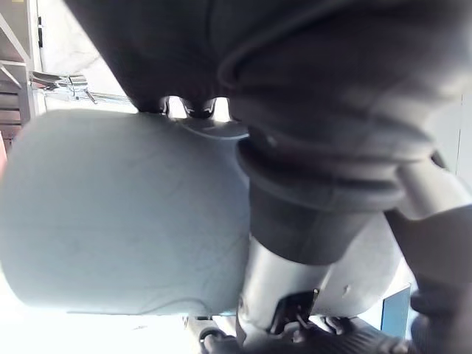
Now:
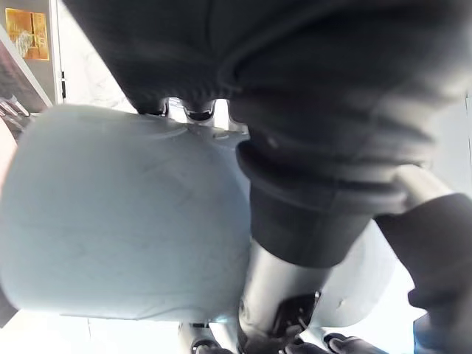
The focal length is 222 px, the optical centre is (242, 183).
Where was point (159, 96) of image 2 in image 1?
on the gripper
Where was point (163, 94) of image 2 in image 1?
on the gripper
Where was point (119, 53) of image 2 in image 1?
on the gripper
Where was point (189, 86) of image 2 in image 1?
on the gripper
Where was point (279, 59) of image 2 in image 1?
on the gripper
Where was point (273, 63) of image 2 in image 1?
on the gripper
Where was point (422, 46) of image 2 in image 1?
on the gripper
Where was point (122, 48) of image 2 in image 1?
on the gripper
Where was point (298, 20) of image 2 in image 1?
on the gripper
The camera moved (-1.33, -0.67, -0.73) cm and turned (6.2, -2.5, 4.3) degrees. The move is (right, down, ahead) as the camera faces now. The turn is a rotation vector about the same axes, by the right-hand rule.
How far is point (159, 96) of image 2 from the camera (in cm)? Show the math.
In image 1: it moves with the camera, so can't triangulate
Depth by eye ≈ 8.1 cm
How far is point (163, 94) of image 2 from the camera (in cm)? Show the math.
In image 1: it moves with the camera, so can't triangulate
Depth by eye ≈ 7.8 cm
